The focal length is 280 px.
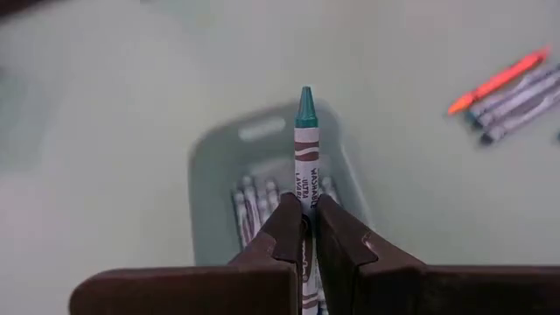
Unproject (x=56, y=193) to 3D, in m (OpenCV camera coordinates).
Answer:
(-0.212, 0.032, 0.263)

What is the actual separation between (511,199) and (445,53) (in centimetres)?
13.8

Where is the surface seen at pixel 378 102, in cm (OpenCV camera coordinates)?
(8.3, -5.0, 24.5)

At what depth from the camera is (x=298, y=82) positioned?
271 mm

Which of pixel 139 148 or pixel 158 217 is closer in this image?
pixel 158 217

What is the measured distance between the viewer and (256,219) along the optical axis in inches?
8.32

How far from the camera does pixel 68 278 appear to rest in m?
0.223

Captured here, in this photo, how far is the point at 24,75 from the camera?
0.356 m

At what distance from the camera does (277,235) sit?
0.072 meters

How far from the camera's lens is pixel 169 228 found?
0.228m

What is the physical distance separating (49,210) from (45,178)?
3.9 centimetres

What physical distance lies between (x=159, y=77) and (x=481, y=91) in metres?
0.309

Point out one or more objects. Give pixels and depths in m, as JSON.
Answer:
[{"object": "tray", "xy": [210, 175], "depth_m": 0.196}]

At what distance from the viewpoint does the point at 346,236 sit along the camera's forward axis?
71mm

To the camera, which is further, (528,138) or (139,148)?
(139,148)

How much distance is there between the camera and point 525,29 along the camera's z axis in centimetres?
24.7

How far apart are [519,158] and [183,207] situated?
0.258 meters

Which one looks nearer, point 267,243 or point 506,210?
point 267,243
